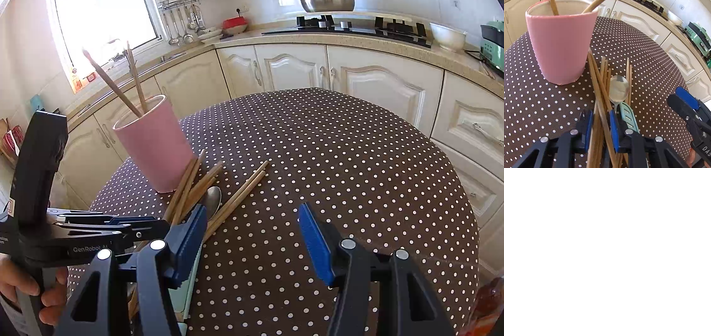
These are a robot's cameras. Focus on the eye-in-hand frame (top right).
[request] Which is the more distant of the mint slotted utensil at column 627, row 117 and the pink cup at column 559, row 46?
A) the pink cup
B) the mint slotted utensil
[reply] B
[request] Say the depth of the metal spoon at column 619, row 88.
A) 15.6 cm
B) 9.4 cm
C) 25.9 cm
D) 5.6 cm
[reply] A
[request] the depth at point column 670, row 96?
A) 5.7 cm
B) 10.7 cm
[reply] B
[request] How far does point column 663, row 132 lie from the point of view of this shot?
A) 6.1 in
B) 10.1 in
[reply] A
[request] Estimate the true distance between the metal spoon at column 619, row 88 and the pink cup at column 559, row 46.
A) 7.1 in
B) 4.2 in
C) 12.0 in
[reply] B
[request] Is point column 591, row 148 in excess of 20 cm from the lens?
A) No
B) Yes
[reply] A
